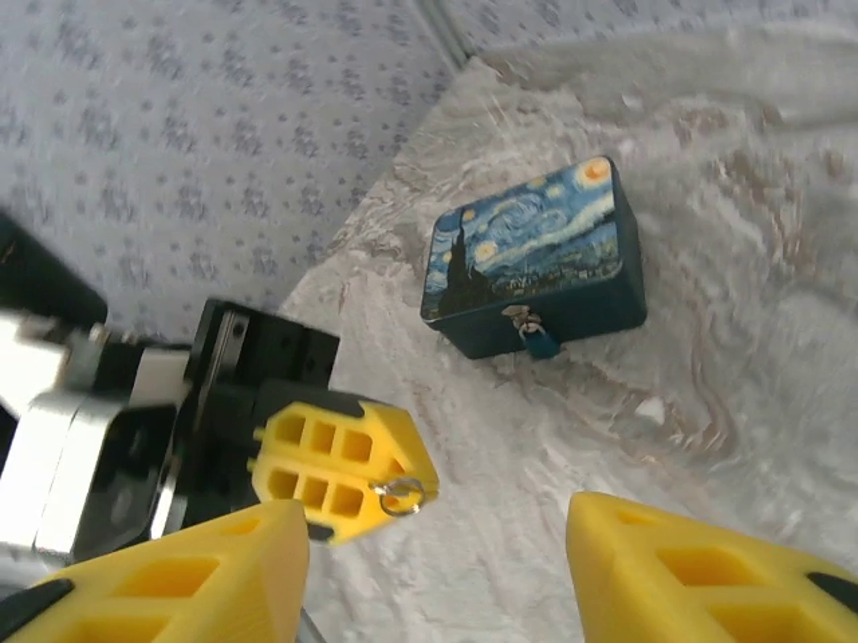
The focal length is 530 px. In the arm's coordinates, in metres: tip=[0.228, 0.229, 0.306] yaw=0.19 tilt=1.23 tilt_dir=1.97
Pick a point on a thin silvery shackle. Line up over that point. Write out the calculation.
Thin silvery shackle: pixel (532, 330)
Going straight down, the gripper lands: below the picture
Gap right in the picture ≈ -0.051 m
Gap up in the picture ≈ 0.242 m
Picture right, in the arm's axes = (cos(yaw), sin(yaw)) = (cos(0.19), sin(0.19)) = (0.982, 0.189)
Picture up, in the arm's axes = (-sin(yaw), cos(yaw)) = (-0.189, 0.982)
Move = gap right × picture right + gap up × picture up = -0.051 × (0.982, 0.189) + 0.242 × (-0.189, 0.982) = (-0.096, 0.228) m
Target = tip + move = (0.228, 0.229) + (-0.096, 0.228) = (0.132, 0.457) m
Distance to move = √((-0.096)² + 0.228²) = 0.247 m
Lined up to begin with (within 0.02 m)? 0.247 ≥ 0.02, so no
